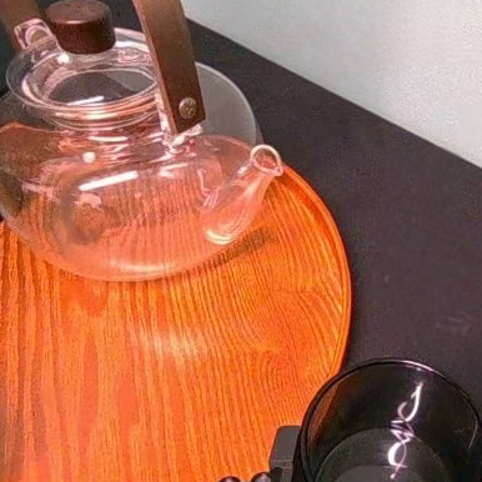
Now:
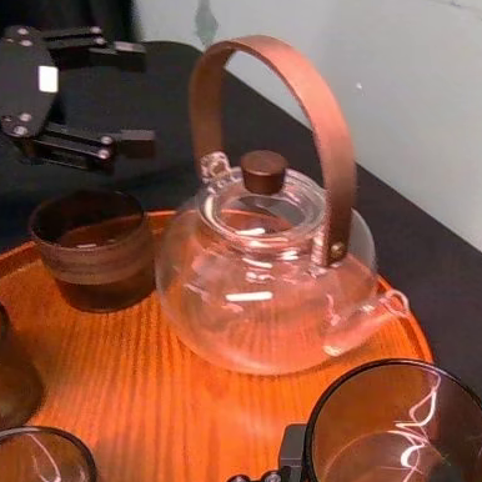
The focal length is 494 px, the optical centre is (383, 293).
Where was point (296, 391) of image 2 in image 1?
[188, 294]
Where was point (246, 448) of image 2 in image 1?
[131, 363]
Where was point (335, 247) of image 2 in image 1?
[184, 104]
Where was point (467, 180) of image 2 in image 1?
[370, 46]
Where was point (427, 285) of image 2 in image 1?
[338, 168]
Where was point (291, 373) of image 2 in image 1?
[182, 277]
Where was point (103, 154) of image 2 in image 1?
out of view
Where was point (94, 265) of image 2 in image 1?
out of view
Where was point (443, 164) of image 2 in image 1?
[342, 32]
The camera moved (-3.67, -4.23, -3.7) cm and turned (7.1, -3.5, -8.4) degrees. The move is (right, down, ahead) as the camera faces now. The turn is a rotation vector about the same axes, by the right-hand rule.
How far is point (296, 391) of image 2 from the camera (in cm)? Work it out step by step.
In image 1: (188, 294)
Lens distortion: small
Corrected for the turn = (188, 294) rotated by (-7.1, 3.5, 8.4) degrees = (219, 329)
Shift in x = 219 - 296 = -77 px
Pixels from centre = 219 - 383 = -164 px
Depth = (focal length · move right - pixels from centre · move ahead) / shift = (494 · (-3.67) - (-164) · (-3.7)) / (-77) = (-1812.98 - 606.8) / (-77) = -2419.78 / (-77) = 31.4 cm
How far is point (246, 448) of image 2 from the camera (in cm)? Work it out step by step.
In image 1: (131, 363)
Lens distortion: small
Corrected for the turn = (131, 363) rotated by (-7.1, 3.5, 8.4) degrees = (151, 388)
Shift in x = 151 - 246 = -95 px
Pixels from centre = 151 - 383 = -232 px
Depth = (focal length · move right - pixels from centre · move ahead) / shift = (494 · (-3.67) - (-232) · (-3.7)) / (-95) = (-1812.98 - 858.4) / (-95) = -2671.38 / (-95) = 28.1 cm
